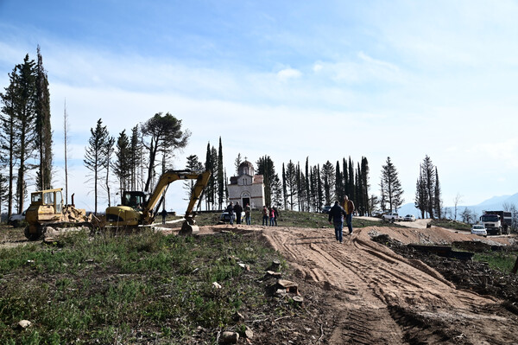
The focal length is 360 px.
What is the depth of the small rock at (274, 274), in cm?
844.9
